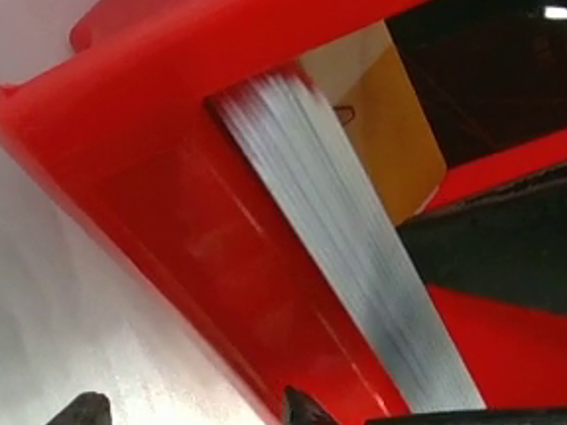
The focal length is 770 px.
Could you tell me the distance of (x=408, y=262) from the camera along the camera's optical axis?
0.13 m

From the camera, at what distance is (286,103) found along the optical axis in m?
0.10

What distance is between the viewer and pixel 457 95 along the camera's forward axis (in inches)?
7.30

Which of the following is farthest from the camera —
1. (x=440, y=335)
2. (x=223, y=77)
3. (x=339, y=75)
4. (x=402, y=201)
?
(x=402, y=201)

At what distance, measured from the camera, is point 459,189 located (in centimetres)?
19.5

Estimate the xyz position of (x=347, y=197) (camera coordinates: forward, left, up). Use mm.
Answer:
(115, -9, 2)

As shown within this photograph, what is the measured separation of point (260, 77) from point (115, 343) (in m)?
0.08

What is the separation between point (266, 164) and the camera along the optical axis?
10.7cm

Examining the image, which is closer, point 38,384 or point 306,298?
point 306,298

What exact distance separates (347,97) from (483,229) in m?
0.05

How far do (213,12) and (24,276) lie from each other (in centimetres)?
7.1

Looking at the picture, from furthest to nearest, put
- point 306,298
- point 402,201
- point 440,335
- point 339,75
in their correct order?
point 402,201 > point 339,75 > point 440,335 > point 306,298

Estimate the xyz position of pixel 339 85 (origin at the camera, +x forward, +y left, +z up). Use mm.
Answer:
(169, -11, 26)

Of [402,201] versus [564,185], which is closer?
[564,185]

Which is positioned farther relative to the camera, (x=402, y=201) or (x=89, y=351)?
(x=402, y=201)

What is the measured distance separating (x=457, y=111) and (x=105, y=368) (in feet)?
0.33

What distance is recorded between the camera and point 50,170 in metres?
0.10

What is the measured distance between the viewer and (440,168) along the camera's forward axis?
0.20 meters

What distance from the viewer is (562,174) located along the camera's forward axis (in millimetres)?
133

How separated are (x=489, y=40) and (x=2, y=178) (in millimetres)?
109

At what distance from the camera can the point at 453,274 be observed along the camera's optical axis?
143mm

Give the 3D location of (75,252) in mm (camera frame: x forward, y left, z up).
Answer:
(145, 40, -8)
